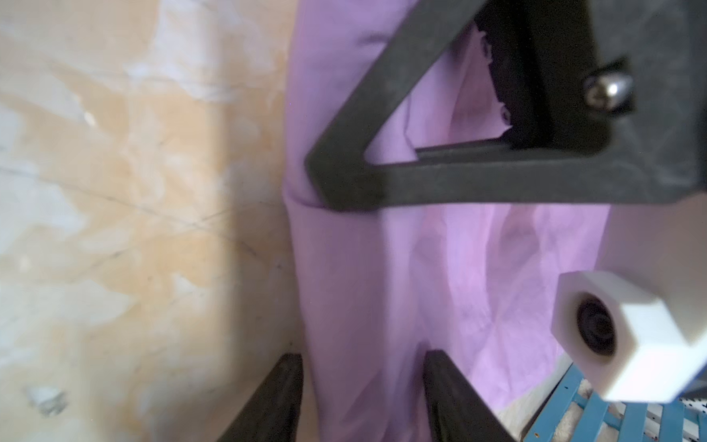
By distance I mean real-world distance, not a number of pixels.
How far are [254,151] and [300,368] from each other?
7.0 centimetres

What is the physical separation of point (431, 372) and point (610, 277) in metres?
0.07

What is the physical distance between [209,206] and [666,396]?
0.15 metres

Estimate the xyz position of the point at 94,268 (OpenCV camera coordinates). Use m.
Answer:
(-0.061, 0.011, 0.065)

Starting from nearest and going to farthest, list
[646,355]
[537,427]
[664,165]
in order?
[664,165], [646,355], [537,427]

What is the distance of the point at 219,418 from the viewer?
9.0 centimetres

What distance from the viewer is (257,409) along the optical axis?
0.07 metres

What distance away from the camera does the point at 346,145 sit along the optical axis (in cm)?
6.8

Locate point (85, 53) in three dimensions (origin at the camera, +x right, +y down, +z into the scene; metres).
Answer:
(-0.056, -0.033, 0.057)

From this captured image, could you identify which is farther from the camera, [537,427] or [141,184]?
[537,427]

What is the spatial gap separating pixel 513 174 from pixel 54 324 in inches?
4.34

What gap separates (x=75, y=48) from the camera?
5.6cm

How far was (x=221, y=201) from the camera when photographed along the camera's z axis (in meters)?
0.08

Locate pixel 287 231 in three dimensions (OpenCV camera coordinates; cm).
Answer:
(-2.3, 0.3, 9.3)

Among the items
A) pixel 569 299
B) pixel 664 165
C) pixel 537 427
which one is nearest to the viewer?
pixel 664 165

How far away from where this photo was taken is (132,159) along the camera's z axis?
0.213 ft

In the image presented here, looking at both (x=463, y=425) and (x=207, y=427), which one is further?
(x=207, y=427)

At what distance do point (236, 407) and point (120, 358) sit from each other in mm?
40

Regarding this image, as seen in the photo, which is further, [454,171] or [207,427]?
[207,427]

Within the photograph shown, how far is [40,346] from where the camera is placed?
0.06 meters

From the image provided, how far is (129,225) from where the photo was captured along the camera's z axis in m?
0.07

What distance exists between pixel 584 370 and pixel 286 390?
0.10 metres

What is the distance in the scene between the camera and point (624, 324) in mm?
78
